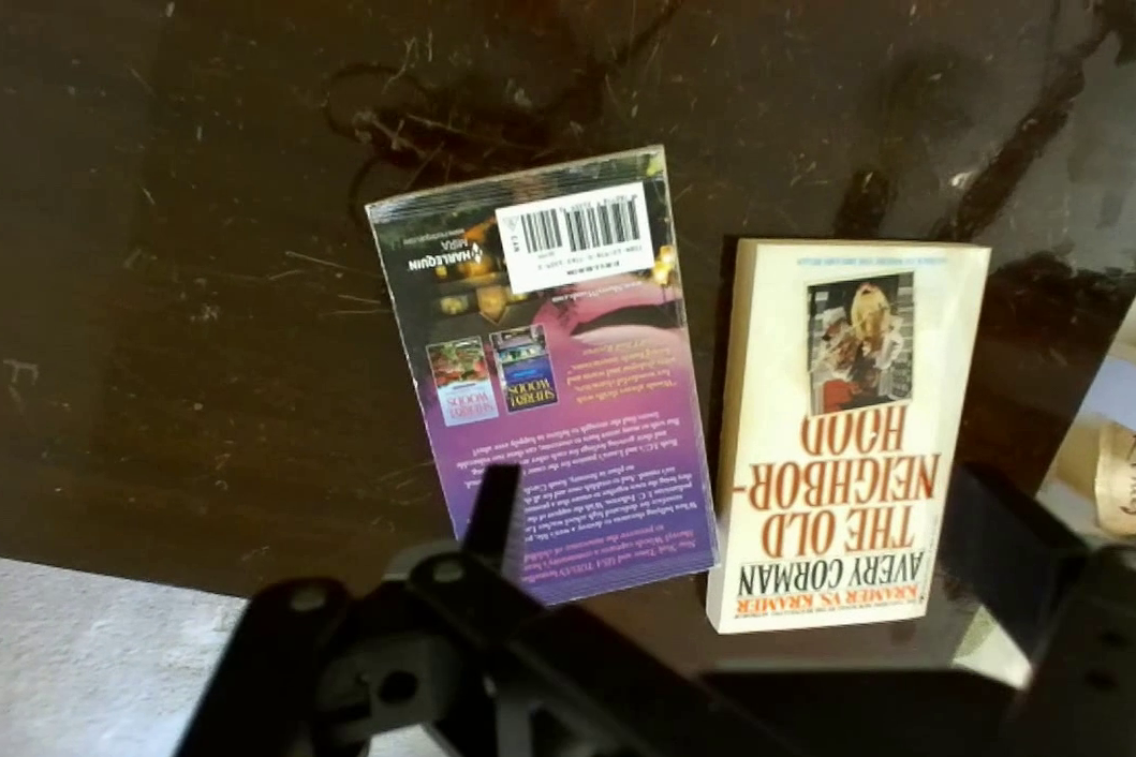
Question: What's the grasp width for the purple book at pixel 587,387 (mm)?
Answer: 106 mm

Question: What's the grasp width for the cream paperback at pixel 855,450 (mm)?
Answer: 107 mm

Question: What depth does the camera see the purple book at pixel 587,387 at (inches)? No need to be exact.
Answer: 12 in

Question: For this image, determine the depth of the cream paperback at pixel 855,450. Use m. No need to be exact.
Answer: 0.34 m

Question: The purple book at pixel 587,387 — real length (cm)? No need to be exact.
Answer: 18 cm

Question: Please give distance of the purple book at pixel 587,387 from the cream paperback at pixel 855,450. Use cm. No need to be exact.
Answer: 12 cm

